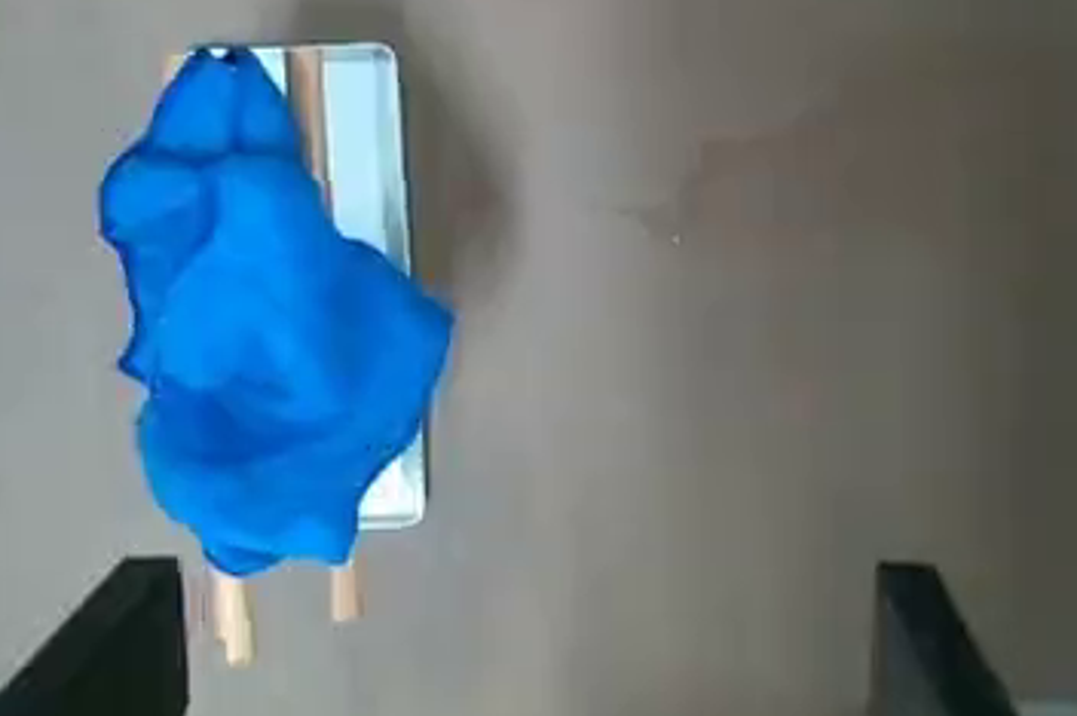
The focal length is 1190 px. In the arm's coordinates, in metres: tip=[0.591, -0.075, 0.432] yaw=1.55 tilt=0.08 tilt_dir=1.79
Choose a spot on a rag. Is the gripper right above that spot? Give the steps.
Rag: at (261, 319)
Going straight down, the gripper lands at: (528, 206)
Error right in the image ≈ -0.096 m
Error up in the image ≈ -0.021 m
Image right, in the arm's axes = (cos(yaw), sin(yaw)) = (cos(1.55), sin(1.55)) = (0.021, 1.000)
Image up, in the arm's axes = (-sin(yaw), cos(yaw)) = (-1.000, 0.021)
Move = error right × image right + error up × image up = -0.096 × (0.021, 1.000) + (-0.021) × (-1.000, 0.021) = (0.019, -0.096) m
New position = tip + move = (0.591, -0.075) + (0.019, -0.096) = (0.610, -0.171) m
Length of the move = √(0.019² + (-0.096)²) = 0.098 m
Lined up (within 0.02 m)? 0.098 ≥ 0.02, so no
